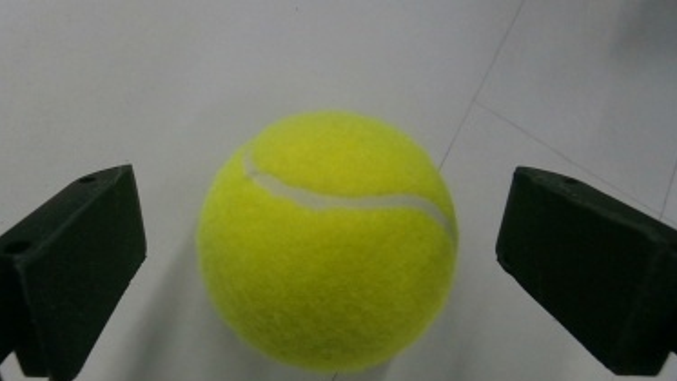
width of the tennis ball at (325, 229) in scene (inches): 2.3
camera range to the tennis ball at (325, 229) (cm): 7.3
